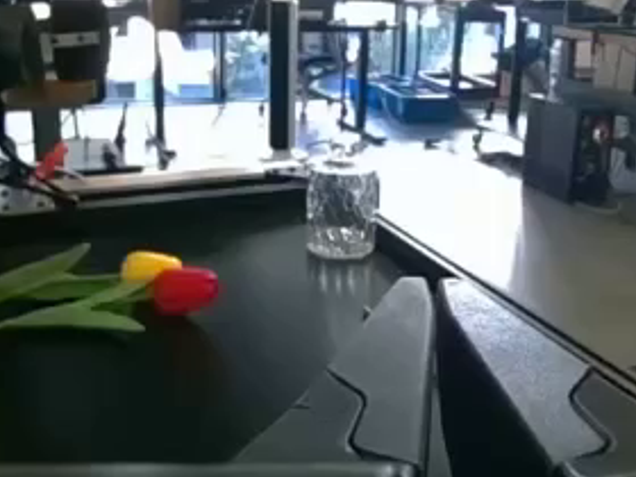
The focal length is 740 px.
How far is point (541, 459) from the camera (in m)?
0.061
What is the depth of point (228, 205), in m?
0.784
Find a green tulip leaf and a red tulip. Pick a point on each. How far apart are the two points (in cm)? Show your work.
Green tulip leaf: pixel (42, 273), depth ≈ 56.8 cm
Red tulip: pixel (187, 287), depth ≈ 53.7 cm
Difference in the image plane ≈ 12.0 cm
Depth difference = 56.8 - 53.7 = 3.1 cm
Distance = sqrt(difference in the image plane^2 + depth difference^2) = sqrt(12.0^2 + 3.1^2) = 12.4 cm
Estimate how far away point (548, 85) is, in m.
4.109
